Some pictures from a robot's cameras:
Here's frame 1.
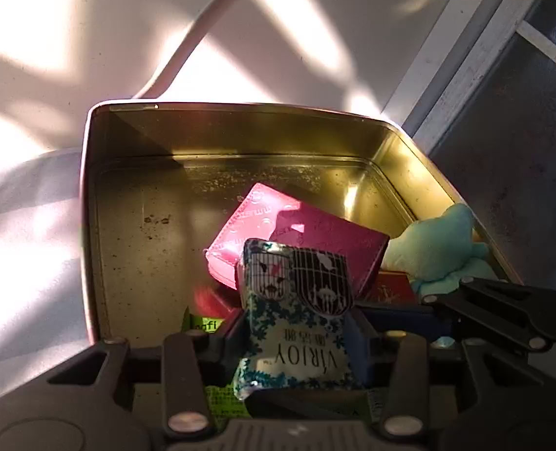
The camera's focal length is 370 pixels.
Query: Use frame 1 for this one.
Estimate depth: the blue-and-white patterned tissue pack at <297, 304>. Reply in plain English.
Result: Its depth is about 147 millimetres.
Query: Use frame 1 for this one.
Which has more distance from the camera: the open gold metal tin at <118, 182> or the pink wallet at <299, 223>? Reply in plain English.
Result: The open gold metal tin is the more distant one.
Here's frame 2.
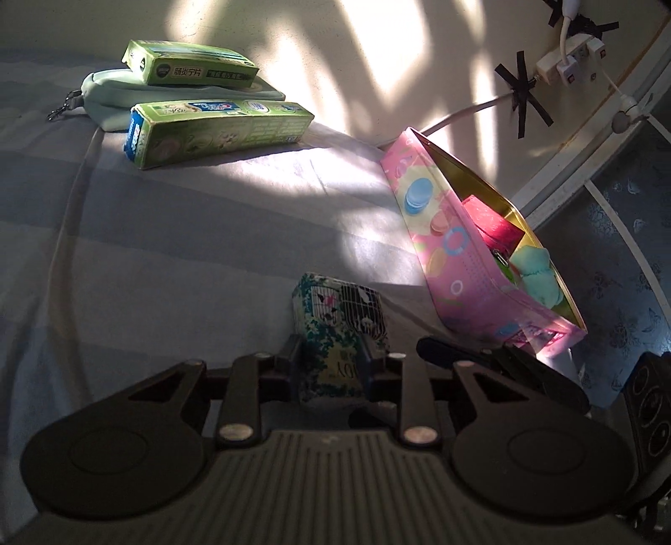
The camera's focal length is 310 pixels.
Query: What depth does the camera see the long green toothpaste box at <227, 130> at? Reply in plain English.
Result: 224 millimetres.
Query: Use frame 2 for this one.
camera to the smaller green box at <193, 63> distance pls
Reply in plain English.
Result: I'd say 214 millimetres.
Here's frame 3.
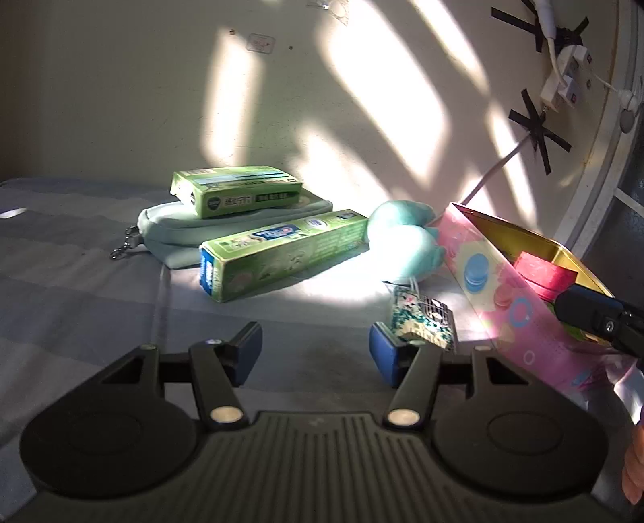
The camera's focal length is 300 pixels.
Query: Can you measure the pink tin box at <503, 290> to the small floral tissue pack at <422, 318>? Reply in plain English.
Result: Best guess: 109 millimetres.
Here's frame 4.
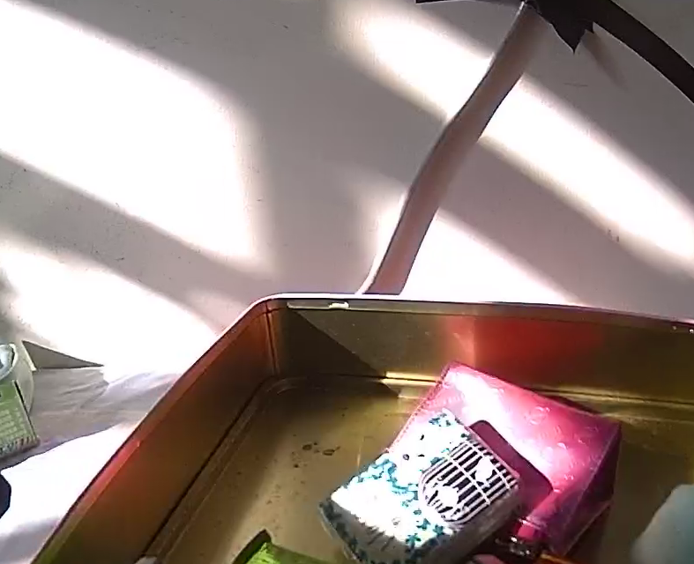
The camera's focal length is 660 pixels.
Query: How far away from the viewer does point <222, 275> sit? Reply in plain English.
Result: 453 millimetres.
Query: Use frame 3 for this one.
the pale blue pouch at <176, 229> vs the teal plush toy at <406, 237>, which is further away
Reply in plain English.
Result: That's the teal plush toy.
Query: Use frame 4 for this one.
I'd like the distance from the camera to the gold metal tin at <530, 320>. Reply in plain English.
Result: Maybe 362 millimetres.
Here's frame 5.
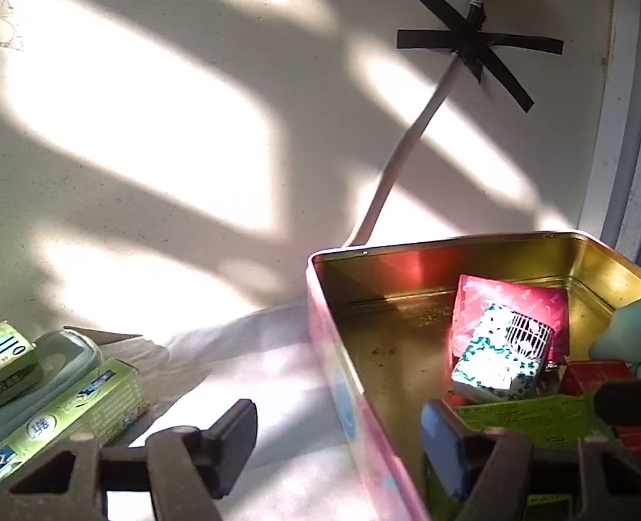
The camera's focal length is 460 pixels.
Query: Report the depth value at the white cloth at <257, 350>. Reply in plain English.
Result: It's about 378 millimetres away.
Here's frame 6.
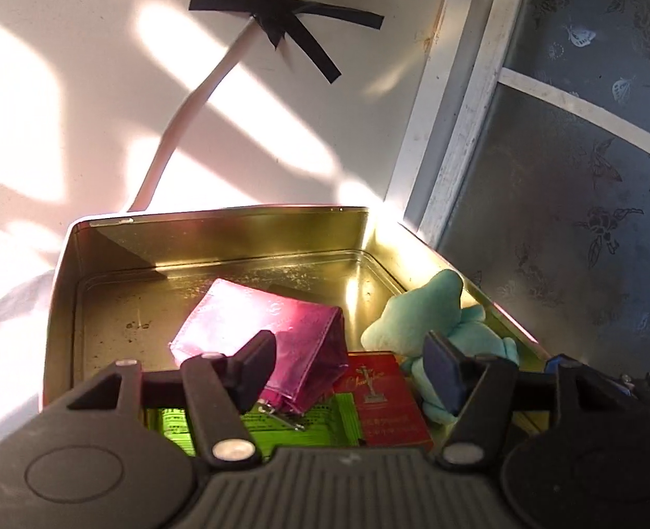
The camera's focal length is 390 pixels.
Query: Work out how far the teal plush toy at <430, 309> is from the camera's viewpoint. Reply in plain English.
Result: Around 272 millimetres.
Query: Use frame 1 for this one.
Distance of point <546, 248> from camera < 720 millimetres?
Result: yes
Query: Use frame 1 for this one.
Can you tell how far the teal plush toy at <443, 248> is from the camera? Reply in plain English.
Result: I'd say 259 millimetres.
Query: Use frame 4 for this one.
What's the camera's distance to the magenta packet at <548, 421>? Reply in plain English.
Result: The magenta packet at <548, 421> sits about 289 millimetres away.
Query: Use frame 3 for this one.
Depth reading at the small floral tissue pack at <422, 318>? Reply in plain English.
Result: The camera is 226 millimetres from the small floral tissue pack at <422, 318>.
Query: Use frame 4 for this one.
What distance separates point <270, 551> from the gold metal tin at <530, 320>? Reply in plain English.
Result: Close to 196 millimetres.
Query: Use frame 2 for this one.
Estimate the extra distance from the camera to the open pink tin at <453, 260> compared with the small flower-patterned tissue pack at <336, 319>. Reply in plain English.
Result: 116 millimetres behind.
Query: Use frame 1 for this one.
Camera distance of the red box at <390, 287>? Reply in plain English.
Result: It's about 263 millimetres away.
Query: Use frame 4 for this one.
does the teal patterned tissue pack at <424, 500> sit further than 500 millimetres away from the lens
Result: no
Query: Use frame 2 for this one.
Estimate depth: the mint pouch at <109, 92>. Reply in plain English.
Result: Close to 168 millimetres.
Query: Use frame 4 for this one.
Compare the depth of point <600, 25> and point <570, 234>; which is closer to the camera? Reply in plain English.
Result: Point <600, 25> is in front.
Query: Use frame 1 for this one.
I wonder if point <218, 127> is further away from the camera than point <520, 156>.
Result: no
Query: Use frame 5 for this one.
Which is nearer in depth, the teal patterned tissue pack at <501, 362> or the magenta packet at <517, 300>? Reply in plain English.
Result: Should be the teal patterned tissue pack.
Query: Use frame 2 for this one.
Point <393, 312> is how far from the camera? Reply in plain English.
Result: About 232 millimetres from the camera.
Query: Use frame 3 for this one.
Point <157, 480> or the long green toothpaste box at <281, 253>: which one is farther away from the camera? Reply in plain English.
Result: The long green toothpaste box at <281, 253> is further away.
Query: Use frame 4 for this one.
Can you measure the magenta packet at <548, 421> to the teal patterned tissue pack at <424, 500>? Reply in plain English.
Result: 73 millimetres
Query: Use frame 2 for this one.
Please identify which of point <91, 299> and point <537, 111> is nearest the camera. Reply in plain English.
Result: Should be point <91, 299>.
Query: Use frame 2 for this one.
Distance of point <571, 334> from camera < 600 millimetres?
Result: yes
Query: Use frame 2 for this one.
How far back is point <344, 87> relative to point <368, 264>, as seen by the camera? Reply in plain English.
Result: That's about 139 millimetres.
